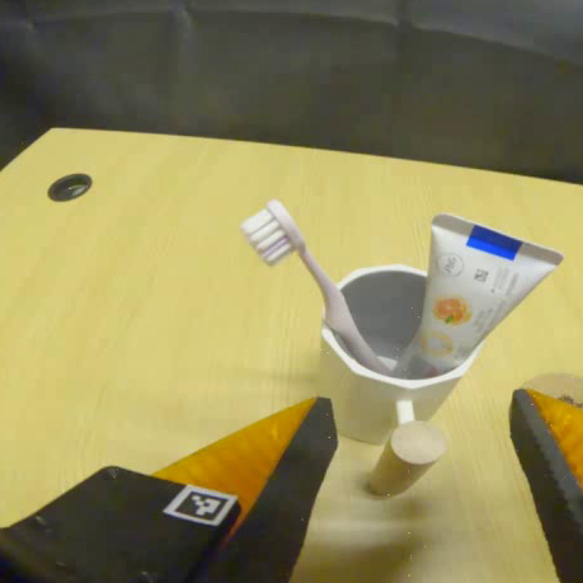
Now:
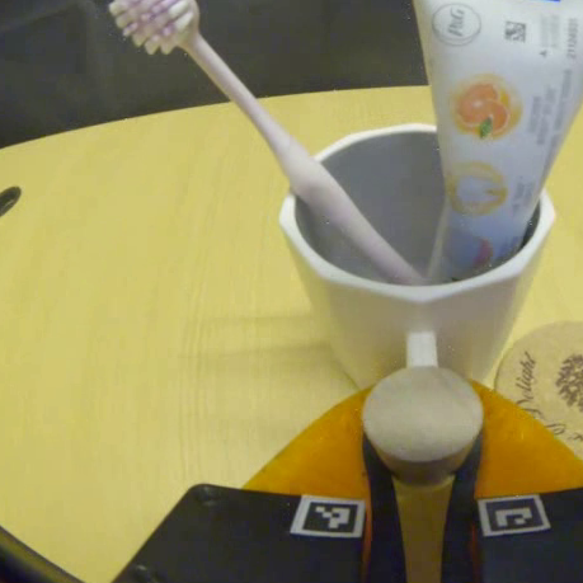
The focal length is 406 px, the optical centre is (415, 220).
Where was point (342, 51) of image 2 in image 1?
[402, 121]
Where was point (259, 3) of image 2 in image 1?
[344, 63]
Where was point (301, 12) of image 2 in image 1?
[378, 80]
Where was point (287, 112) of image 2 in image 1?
[346, 170]
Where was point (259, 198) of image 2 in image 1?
[334, 246]
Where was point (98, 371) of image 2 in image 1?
[192, 367]
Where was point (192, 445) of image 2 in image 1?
hidden
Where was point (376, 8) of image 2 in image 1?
[444, 93]
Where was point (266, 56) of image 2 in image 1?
[338, 112]
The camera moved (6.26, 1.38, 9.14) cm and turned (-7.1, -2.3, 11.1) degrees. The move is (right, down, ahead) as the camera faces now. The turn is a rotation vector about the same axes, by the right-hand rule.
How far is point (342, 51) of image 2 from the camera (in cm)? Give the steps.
Same point in image 1: (402, 121)
Lens distortion: too large to triangulate
Estimated depth ≈ 50.0 cm
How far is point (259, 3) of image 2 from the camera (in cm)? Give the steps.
Same point in image 1: (344, 63)
Lens distortion: too large to triangulate
Estimated depth ≈ 42.2 cm
